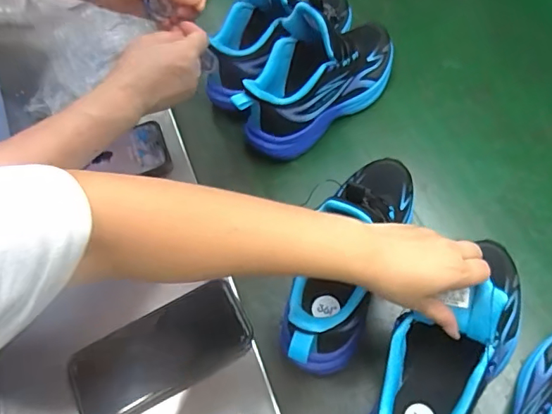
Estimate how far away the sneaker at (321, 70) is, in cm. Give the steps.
Opposite edges: (368, 23), (271, 159)
Actual size parallel to the image plane ≈ 20.4 cm
Size in the image = sqrt((368 - 271)^2 + (159 - 23)^2) = 167 px
Focal length ≈ 490 px
Distance = focal length * actual size / size in the image = 490 * 20.4 / 167 = 59.9 cm
